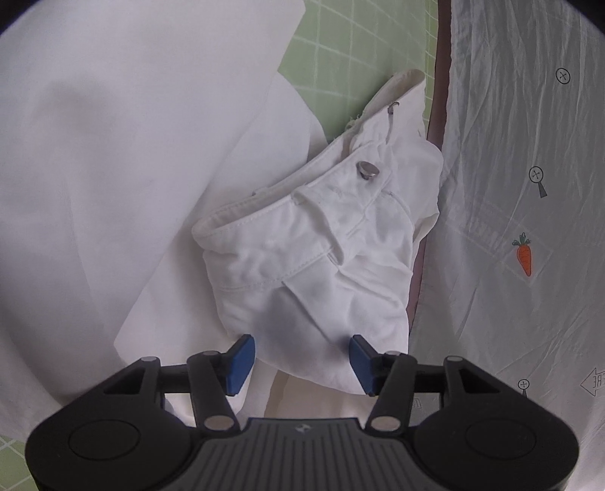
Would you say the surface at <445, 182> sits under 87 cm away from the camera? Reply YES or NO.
YES
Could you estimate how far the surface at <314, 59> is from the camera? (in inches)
About 6.3 in.
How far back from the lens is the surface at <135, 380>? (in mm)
The depth is 79 mm.
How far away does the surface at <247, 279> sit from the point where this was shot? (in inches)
Maybe 5.5 in.
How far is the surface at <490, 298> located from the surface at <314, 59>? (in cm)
approx 49.8 cm
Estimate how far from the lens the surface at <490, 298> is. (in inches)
It's about 17.7 in away.
